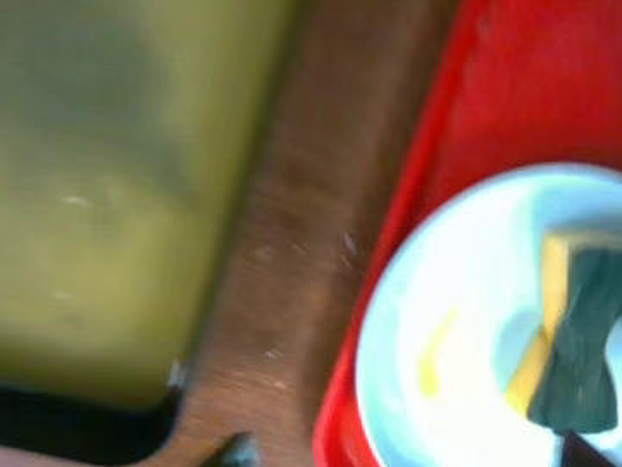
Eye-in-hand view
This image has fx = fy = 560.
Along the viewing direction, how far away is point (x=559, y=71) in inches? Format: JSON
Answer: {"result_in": 10.0}
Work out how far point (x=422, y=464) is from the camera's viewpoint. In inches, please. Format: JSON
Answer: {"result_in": 10.6}
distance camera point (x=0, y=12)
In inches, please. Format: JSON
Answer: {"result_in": 9.7}
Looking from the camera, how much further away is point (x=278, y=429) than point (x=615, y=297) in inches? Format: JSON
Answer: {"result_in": 1.4}
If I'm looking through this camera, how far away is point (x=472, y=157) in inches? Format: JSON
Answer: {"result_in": 10.1}
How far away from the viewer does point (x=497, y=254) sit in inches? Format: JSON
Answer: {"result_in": 10.3}
